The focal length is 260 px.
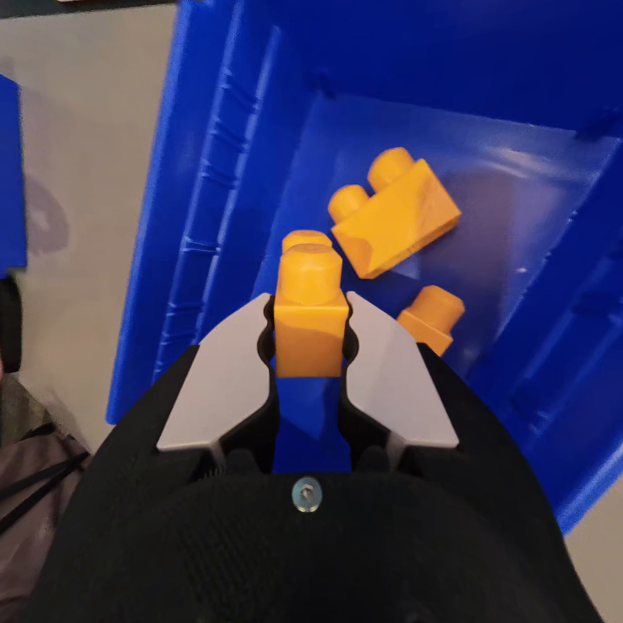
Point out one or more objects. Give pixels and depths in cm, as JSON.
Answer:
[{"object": "tipped two-stud orange block", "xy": [397, 219], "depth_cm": 15.1}, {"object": "single-stud orange block", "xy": [430, 318], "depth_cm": 15.1}, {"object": "orange plastic block", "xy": [308, 317], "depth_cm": 11.2}, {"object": "blue plastic bin", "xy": [202, 202], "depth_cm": 16.3}]

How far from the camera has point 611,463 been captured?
0.072 meters

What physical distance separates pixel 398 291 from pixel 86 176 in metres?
0.411

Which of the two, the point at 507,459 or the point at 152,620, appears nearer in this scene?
the point at 152,620

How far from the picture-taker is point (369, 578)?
4.0cm

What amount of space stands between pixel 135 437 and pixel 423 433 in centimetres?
7.1

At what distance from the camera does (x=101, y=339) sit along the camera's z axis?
0.360 m

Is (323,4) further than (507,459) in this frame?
Yes

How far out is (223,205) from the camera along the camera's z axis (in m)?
0.176

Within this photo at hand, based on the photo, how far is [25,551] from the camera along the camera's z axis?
1.090 ft

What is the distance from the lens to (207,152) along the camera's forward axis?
0.152 meters

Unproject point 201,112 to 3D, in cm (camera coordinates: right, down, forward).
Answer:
(-5.9, -10.7, 14.1)

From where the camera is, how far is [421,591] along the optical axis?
0.039 meters

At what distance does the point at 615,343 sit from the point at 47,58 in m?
0.616

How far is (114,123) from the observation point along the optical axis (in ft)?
0.984

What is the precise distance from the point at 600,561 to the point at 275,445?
214 mm

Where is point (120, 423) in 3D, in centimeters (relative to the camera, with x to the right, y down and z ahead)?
(-4.9, 2.9, 6.7)

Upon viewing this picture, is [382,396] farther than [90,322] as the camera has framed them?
No
